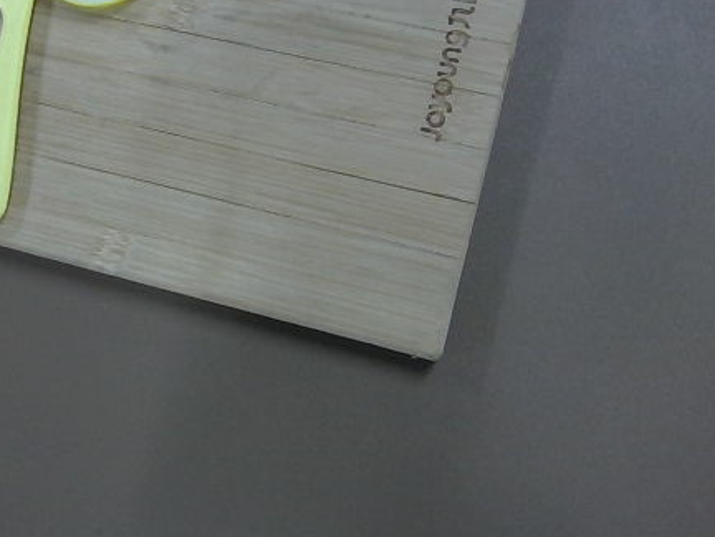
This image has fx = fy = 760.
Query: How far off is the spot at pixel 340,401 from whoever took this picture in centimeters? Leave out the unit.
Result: 32.0
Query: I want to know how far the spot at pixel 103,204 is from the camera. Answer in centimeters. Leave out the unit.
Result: 32.2
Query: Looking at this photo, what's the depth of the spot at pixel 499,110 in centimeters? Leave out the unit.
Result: 30.8
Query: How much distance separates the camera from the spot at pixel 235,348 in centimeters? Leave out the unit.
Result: 32.6
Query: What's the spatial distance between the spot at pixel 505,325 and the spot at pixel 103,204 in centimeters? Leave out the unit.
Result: 17.6
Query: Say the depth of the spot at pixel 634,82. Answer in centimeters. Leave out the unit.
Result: 31.8
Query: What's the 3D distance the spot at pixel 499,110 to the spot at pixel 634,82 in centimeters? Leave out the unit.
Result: 6.0
